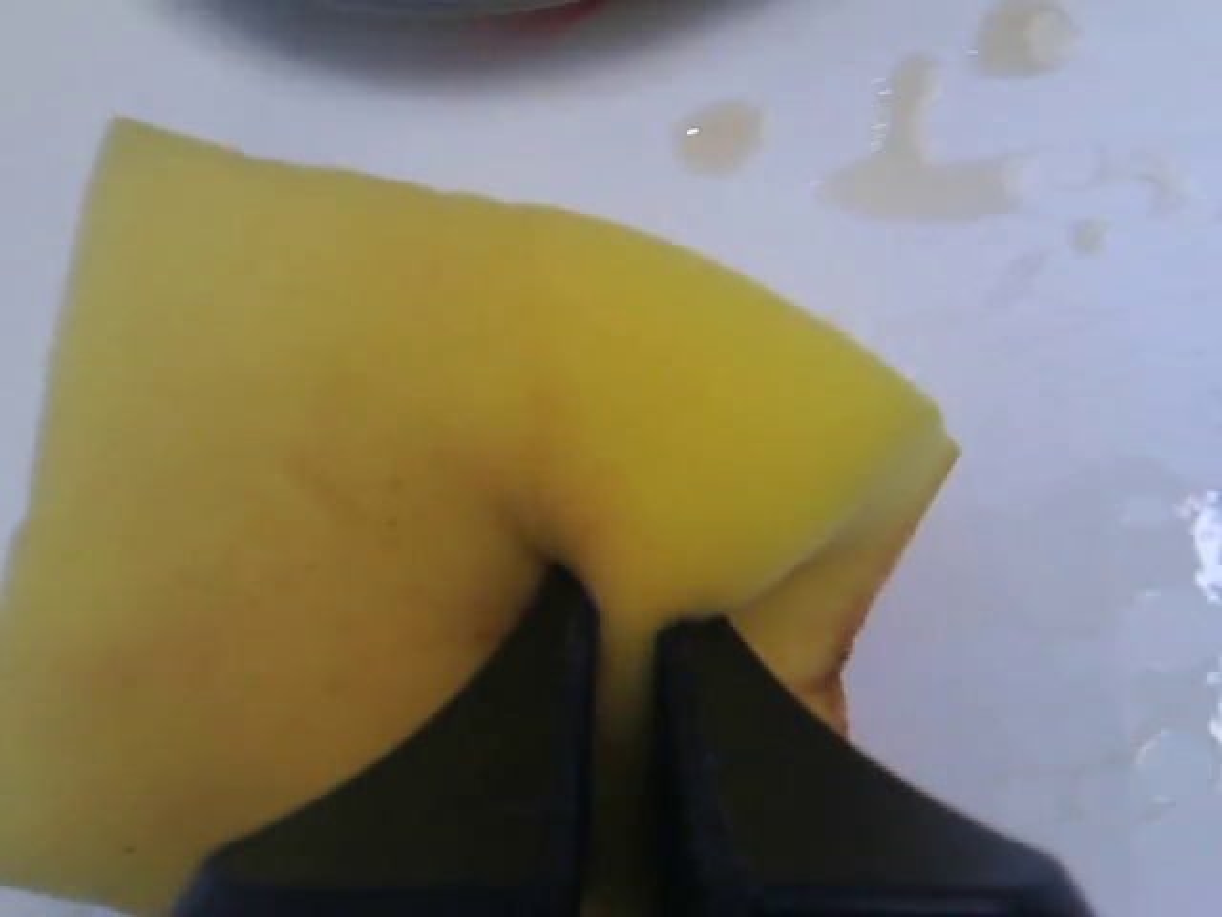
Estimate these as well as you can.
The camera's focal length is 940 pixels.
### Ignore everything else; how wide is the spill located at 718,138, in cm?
Probably around 1.6 cm.

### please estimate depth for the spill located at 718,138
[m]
0.176 m, roughly.

